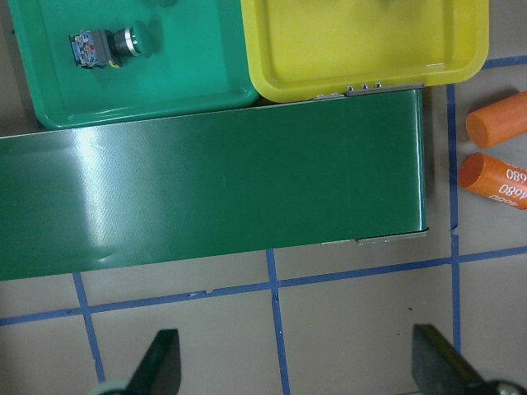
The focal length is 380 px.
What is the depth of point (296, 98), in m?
0.419
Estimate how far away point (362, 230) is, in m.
0.408
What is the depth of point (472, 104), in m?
0.461
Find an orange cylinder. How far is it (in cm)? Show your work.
Pixel: (489, 177)
Edges: (490, 197), (503, 162)
Size in pixels = sqrt((503 - 490)^2 + (197 - 162)^2) = 37 px
Physical size ≈ 4.4 cm
Depth = focal length * physical size / size in pixels = 380 * 4.4 / 37 = 45.2 cm
